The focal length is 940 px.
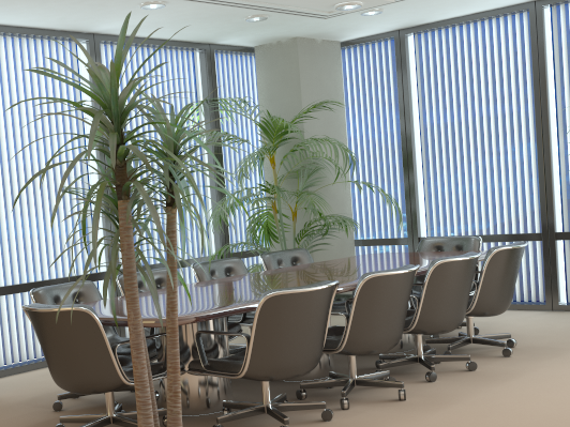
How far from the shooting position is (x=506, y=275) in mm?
7342

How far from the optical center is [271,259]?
8.59 m

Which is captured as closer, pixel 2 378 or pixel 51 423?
pixel 51 423

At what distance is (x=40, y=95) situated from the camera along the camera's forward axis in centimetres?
857

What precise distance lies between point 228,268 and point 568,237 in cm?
349

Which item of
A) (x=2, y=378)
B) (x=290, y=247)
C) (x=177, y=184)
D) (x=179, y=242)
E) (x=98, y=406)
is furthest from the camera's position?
(x=290, y=247)

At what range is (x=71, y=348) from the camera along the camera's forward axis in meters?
5.26

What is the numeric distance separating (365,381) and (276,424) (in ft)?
2.72

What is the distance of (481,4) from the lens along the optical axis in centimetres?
950

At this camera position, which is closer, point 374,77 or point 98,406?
point 98,406

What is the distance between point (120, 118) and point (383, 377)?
3.77 meters

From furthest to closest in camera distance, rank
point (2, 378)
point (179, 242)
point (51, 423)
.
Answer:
point (179, 242)
point (2, 378)
point (51, 423)

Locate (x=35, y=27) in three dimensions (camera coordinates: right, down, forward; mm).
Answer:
(-2220, -1662, 8349)

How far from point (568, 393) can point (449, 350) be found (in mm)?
1446

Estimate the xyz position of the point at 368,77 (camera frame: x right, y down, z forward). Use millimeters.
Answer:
(926, -1535, 10971)

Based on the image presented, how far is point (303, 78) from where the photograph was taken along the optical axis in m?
10.4

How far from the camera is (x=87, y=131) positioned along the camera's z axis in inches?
354

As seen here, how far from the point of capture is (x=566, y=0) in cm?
938

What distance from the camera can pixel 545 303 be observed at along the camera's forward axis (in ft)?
31.7

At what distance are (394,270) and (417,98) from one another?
4942 mm

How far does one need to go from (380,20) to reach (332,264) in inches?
120

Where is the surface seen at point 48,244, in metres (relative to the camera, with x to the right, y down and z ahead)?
(-2.16, 0.28, 8.49)
